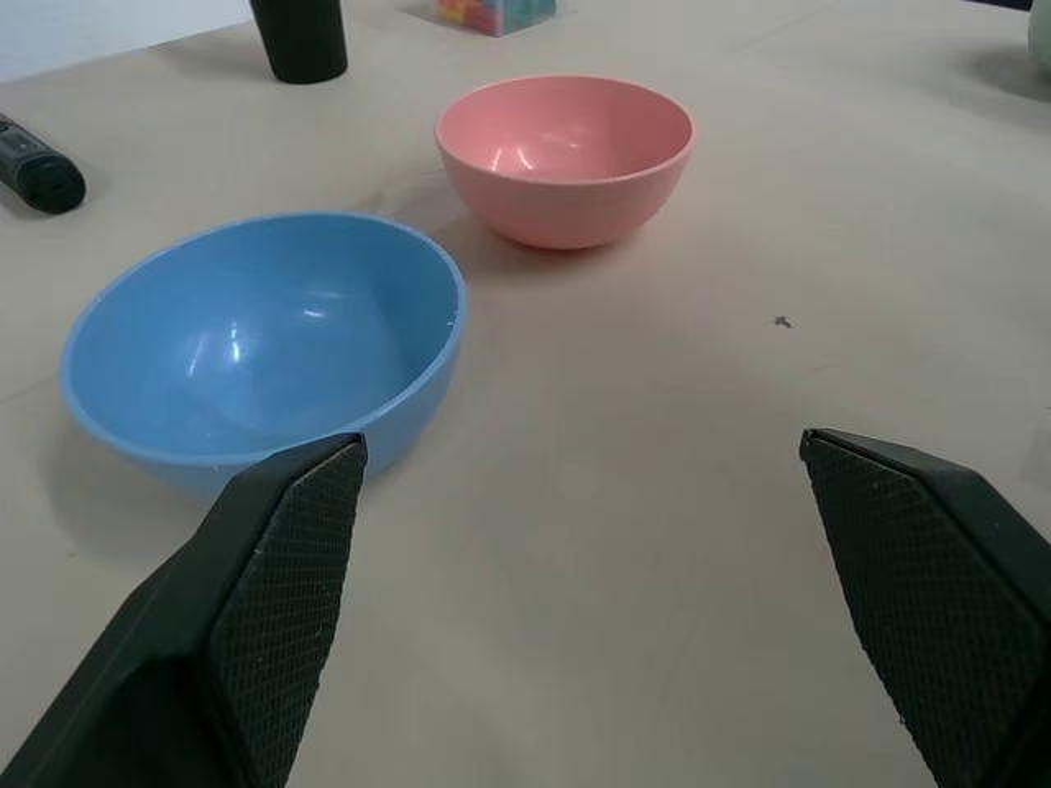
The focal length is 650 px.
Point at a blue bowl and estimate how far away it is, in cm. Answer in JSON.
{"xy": [261, 347], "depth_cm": 27.9}
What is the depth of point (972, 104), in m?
0.474
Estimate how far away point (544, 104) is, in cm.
37.9
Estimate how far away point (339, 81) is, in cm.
53.8
